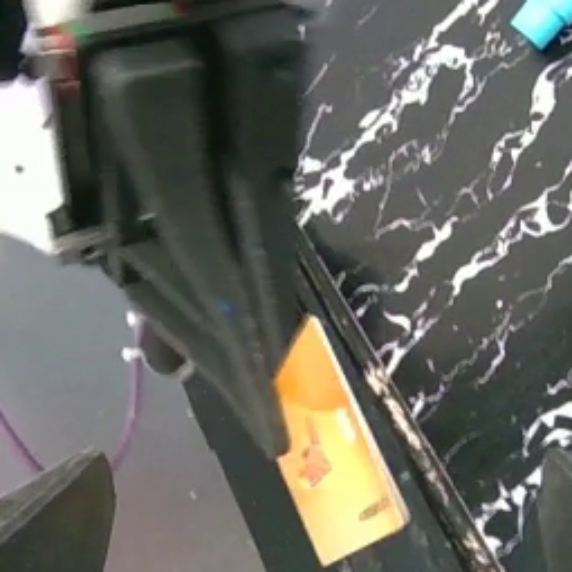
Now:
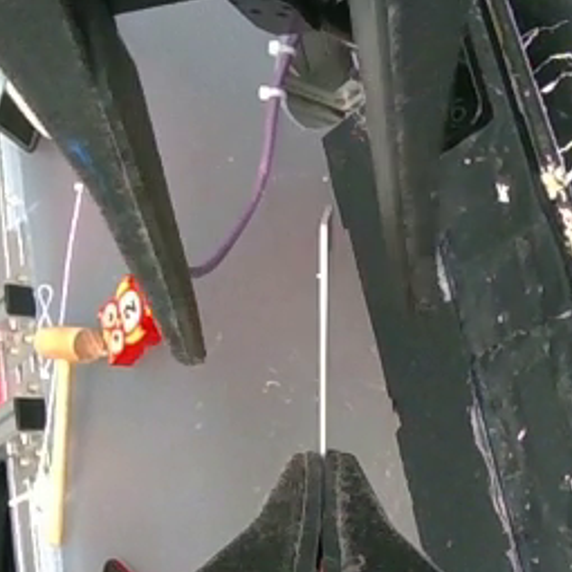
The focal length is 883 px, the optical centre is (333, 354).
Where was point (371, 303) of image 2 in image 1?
[243, 507]
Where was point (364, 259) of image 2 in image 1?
[232, 471]
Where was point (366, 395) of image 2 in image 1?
out of view
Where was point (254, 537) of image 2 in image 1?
on the gripper
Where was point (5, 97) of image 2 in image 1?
out of view
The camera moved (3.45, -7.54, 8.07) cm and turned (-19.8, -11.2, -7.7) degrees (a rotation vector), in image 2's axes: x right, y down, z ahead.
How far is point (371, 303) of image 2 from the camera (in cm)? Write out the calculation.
In image 1: (243, 507)
Lens distortion: small
Without the rotation = (243, 507) rotated by (19.8, 11.2, 7.7) degrees = (418, 197)
Shift in y = 197 - 303 = -106 px
Pixels from centre = 197 - 354 = -157 px
Depth = (focal length * move down - pixels from centre * move ahead) / shift = (883 * (-7.54) - (-157) * 8.07) / (-106) = (-6657.82 - (-1266.99)) / (-106) = -5390.83 / (-106) = 50.9 cm
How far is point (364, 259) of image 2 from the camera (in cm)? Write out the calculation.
In image 1: (232, 471)
Lens distortion: small
Without the rotation = (232, 471) rotated by (19.8, 11.2, 7.7) degrees = (412, 159)
Shift in y = 159 - 259 = -100 px
Pixels from centre = 159 - 354 = -195 px
Depth = (focal length * move down - pixels from centre * move ahead) / shift = (883 * (-7.54) - (-195) * 8.07) / (-100) = (-6657.82 - (-1573.65)) / (-100) = -5084.17 / (-100) = 50.8 cm
